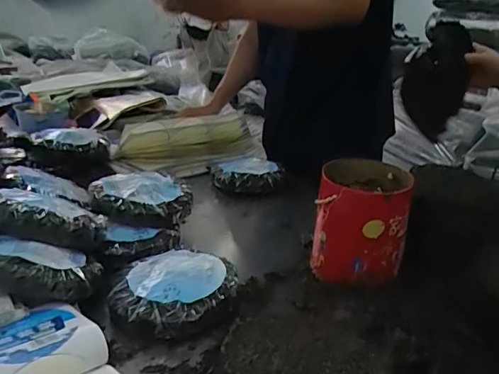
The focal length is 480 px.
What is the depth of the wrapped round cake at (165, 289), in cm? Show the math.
Edges: (108, 306), (237, 272)
Actual span ≈ 21.1 cm
Span in pixels = sqrt((237 - 108)^2 + (306 - 272)^2) = 133 px
Depth = focal length * actual span / span in pixels = 480 * 21.1 / 133 = 76.2 cm
